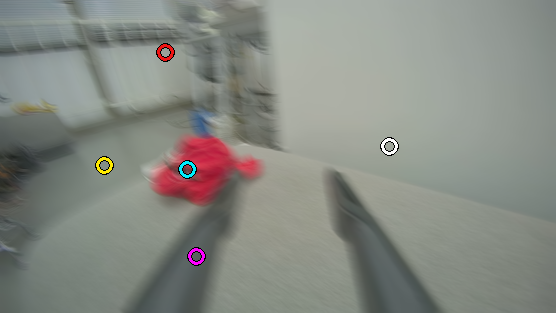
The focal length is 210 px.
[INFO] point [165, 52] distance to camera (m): 2.771
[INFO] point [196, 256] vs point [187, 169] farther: point [187, 169]
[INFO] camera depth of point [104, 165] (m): 1.570
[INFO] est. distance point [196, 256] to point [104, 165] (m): 1.971
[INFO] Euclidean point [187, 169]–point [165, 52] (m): 3.063
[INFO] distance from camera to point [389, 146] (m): 0.573
